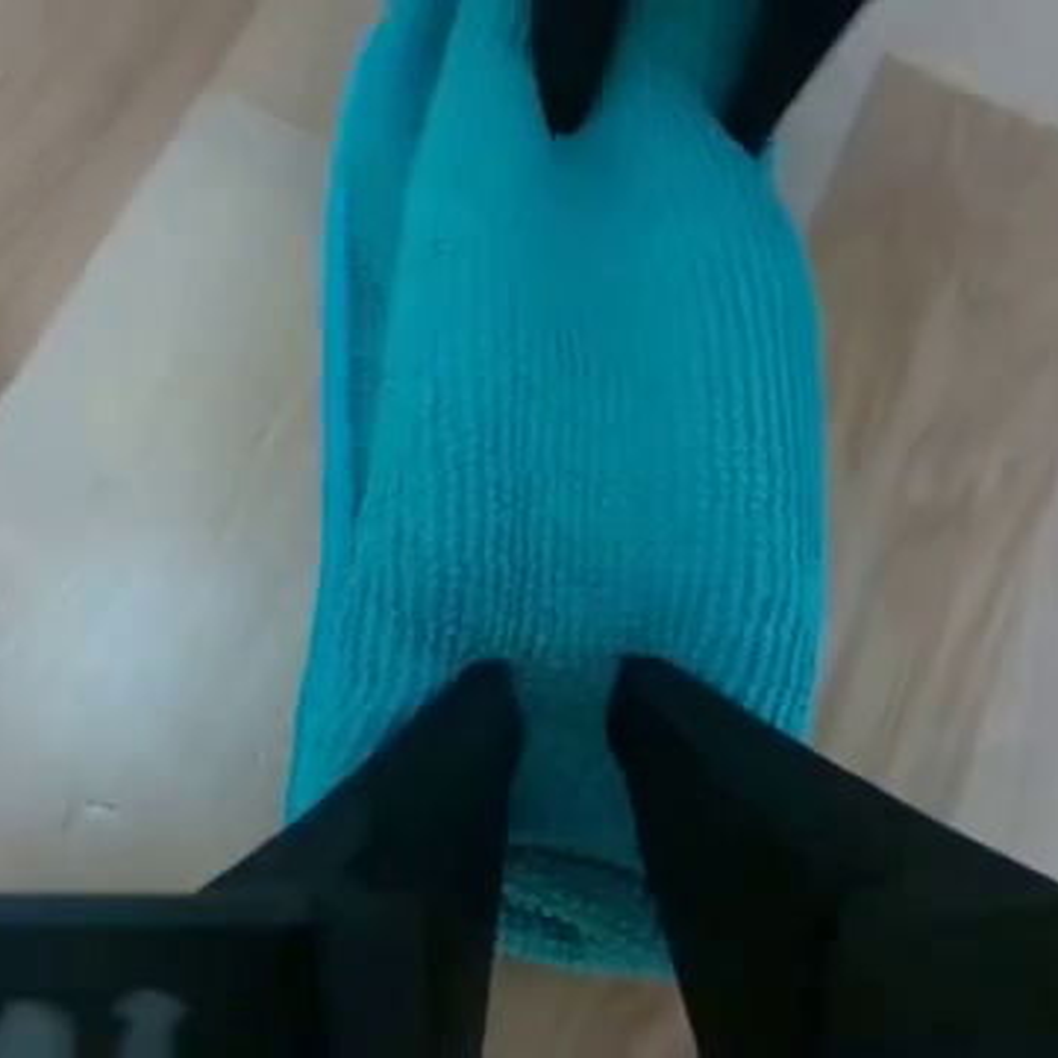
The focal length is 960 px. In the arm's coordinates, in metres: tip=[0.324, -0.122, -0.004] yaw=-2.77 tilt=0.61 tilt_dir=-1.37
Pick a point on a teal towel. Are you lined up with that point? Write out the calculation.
Teal towel: pixel (574, 489)
Where the gripper would land if lowered vertically: (557, 705)
Gap right in the picture: about 0.000 m
Gap up in the picture: about 0.022 m
Picture right, in the arm's axes = (cos(yaw), sin(yaw)) = (cos(-2.77), sin(-2.77)) = (-0.932, -0.363)
Picture up, in the arm's axes = (-sin(yaw), cos(yaw)) = (0.363, -0.932)
Move = gap right * picture right + gap up * picture up = 0.000 * (-0.932, -0.363) + 0.022 * (0.363, -0.932) = (0.008, -0.021) m
New position = tip + move = (0.324, -0.122) + (0.008, -0.021) = (0.332, -0.143) m
Distance to move = sqrt(0.008^2 + (-0.021)^2) = 0.022 m
Lined up (within 0.02 m)? 0.022 >= 0.02, so no
